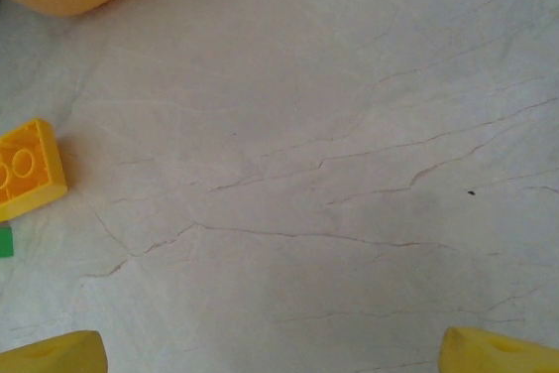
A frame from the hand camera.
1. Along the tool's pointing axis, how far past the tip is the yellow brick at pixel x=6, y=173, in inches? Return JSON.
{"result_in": 3.9}
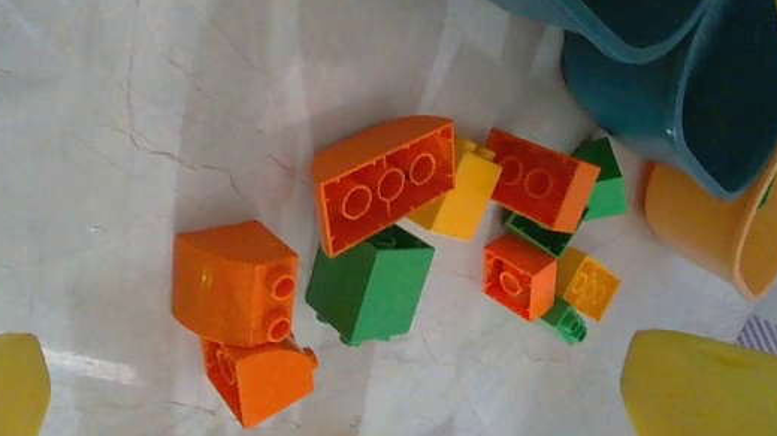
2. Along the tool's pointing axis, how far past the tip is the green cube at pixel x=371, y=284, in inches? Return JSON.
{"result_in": 4.0}
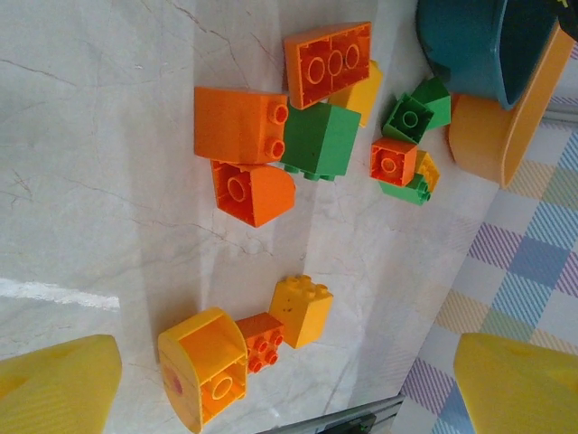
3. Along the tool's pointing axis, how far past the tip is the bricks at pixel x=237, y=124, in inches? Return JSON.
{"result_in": 3.6}
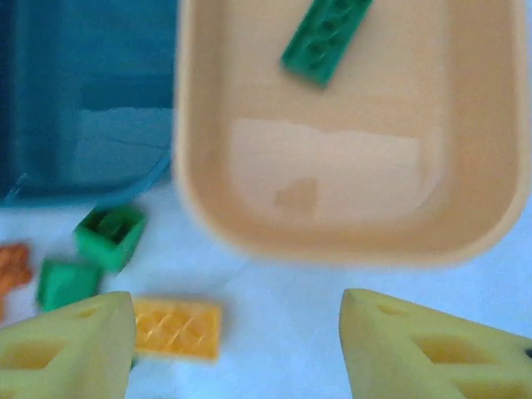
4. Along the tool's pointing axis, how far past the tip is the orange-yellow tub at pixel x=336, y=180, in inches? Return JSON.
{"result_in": 6.0}
